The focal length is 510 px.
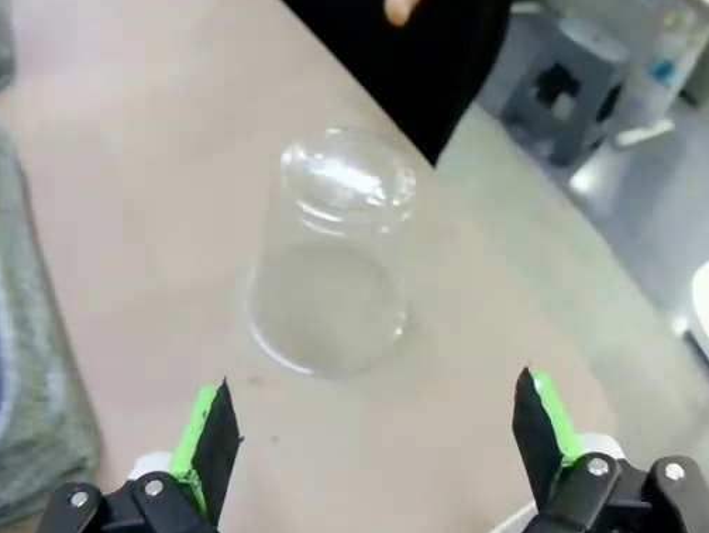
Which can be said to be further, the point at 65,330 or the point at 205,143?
the point at 205,143

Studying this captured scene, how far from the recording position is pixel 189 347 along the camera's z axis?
0.875 feet

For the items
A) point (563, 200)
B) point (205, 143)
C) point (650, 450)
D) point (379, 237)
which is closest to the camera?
point (379, 237)

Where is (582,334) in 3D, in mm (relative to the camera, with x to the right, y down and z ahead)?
(696, 210, 1463)

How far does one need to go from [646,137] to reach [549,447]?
8.309 ft

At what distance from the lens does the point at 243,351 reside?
0.270 metres

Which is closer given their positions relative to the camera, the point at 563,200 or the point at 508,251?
the point at 508,251

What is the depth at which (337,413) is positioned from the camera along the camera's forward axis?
0.259m

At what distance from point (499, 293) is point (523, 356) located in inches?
1.72

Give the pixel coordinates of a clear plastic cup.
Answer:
[331,250]

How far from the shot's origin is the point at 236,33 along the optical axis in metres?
0.442

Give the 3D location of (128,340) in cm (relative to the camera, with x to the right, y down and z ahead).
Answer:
(-12.3, 4.1, 26.3)

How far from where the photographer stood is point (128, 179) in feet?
1.068

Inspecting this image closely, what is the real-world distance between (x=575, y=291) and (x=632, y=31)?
1.617 meters

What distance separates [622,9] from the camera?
2193 mm

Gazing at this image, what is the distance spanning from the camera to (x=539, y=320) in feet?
1.016

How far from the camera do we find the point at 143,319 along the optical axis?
0.271 meters

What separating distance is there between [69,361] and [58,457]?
68mm
